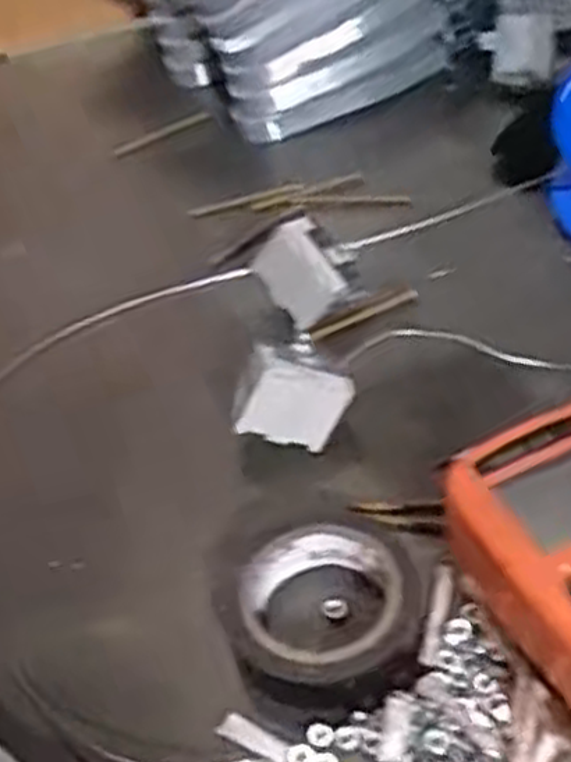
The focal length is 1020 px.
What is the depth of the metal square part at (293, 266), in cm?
42.9
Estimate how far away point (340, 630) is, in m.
0.32
